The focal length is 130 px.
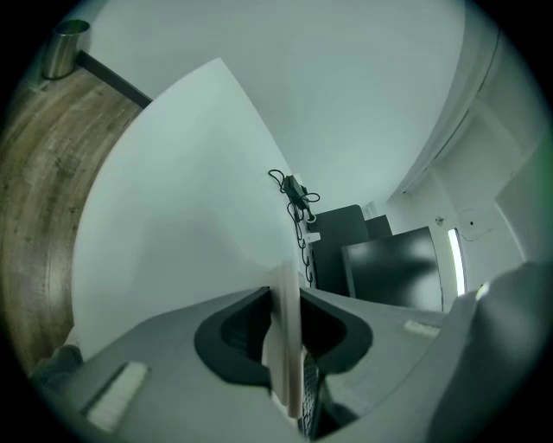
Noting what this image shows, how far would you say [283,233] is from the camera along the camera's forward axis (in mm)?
275

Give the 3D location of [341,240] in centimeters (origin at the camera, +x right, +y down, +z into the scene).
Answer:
(25.0, 7.2, 47.2)

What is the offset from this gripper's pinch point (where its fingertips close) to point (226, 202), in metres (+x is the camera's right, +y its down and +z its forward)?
(-0.058, -0.073, 0.015)

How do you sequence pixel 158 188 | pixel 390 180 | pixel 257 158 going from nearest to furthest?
1. pixel 158 188
2. pixel 257 158
3. pixel 390 180

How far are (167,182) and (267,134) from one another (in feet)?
1.177

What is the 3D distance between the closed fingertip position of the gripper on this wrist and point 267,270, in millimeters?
65

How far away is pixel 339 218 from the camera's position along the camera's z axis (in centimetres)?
49.6

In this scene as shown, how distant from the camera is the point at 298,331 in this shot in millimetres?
67

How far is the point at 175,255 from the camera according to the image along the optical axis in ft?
0.216

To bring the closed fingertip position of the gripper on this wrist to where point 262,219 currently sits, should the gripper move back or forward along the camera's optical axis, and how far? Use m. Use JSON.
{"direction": "forward", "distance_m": 0.081}

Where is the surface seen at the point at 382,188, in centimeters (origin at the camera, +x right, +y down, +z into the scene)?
(161.8, -51.3, 165.8)

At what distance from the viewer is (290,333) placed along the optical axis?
67 mm

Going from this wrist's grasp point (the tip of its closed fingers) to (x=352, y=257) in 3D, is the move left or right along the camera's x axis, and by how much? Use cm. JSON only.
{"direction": "right", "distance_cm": 19.8}

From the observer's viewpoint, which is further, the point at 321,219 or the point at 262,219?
the point at 321,219

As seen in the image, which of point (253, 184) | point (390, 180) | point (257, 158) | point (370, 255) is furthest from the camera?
point (390, 180)

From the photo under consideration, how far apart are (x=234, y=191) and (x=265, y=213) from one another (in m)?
0.077

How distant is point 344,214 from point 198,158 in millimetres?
521

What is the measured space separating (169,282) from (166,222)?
35 mm

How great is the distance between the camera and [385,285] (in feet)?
0.887

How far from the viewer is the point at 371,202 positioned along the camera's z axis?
212.0 cm

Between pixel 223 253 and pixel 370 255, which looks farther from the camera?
pixel 370 255

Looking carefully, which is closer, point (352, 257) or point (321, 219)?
point (352, 257)

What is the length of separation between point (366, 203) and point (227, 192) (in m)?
2.719

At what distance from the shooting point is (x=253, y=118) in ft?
0.848

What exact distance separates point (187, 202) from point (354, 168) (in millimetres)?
1401

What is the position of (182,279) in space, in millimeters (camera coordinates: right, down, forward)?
(-58, 36, 66)

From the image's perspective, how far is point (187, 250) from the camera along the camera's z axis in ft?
0.246
